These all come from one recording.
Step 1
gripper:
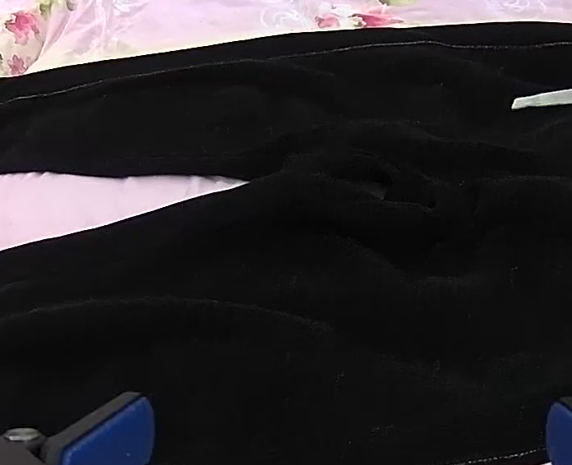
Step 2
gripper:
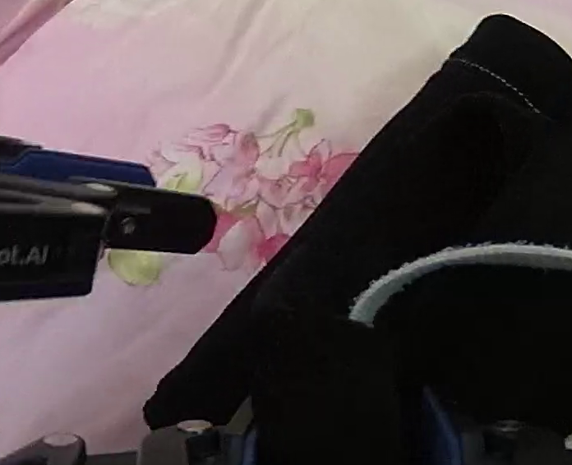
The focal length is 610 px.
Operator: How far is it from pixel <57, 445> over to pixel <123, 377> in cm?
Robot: 15.6
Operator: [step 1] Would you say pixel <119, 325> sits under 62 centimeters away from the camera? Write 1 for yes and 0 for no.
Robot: 1
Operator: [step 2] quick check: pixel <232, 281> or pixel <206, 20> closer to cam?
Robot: pixel <232, 281>
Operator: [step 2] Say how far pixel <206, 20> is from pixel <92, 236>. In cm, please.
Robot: 25.6
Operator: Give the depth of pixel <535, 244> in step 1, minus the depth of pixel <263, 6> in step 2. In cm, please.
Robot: 6.6
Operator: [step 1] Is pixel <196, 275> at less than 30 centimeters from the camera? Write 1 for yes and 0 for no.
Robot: 0
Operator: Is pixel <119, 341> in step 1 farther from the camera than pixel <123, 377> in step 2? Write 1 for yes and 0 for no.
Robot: 1
